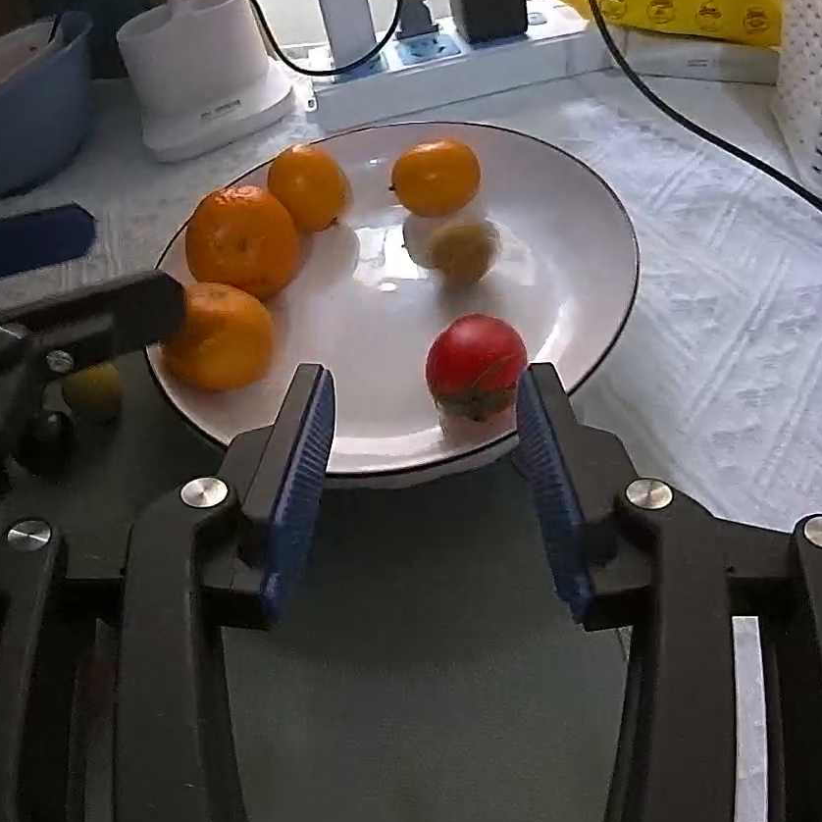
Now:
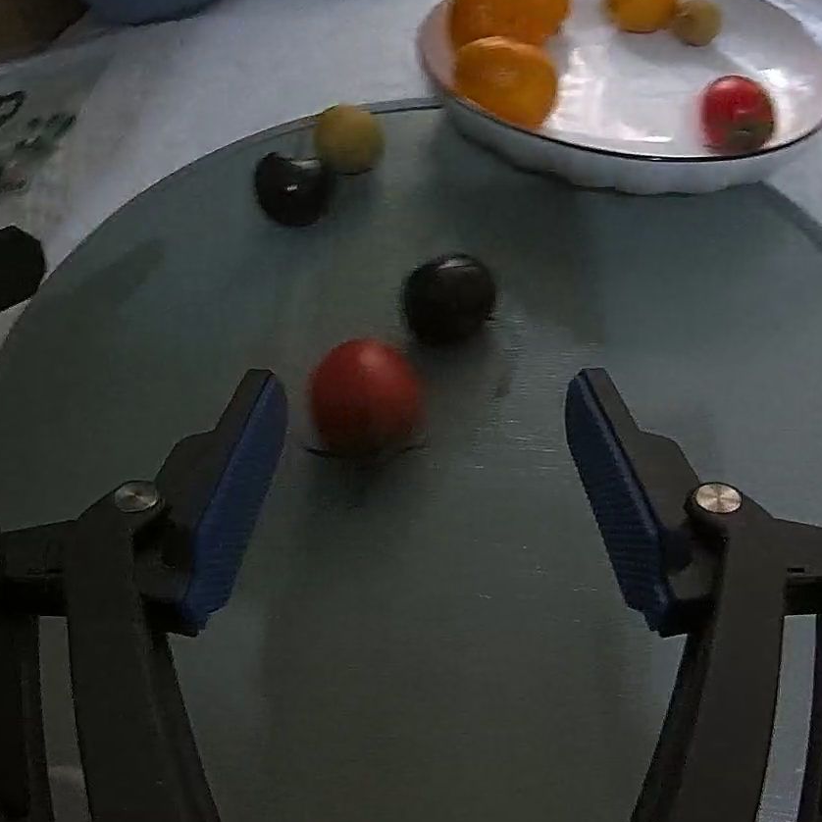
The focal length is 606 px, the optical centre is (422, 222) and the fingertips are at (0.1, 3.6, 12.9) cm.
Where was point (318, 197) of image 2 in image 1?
[63, 454]
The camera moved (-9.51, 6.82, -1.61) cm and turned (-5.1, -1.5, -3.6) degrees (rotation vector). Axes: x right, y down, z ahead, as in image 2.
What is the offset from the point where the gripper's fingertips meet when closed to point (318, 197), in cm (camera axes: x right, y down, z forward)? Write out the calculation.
Match in image 1: (63, 454)
Lens distortion: too large to triangulate
Depth ~ 20.5 cm
Right of the camera = (x - centre x) * depth / focal length = (318 - 422) * 20.5 / 606 = -3.5 cm
Down from the camera = (y - centre y) * depth / focal length = (197 - 222) * 20.5 / 606 = -0.8 cm
From the fingertips = (right, down, depth) - fingertips = (-3.5, -0.8, 20.5) - (0.1, 3.6, 12.9) = (-3.6, -4.4, 7.6) cm
If I closed now, would that point be between the fingertips? no
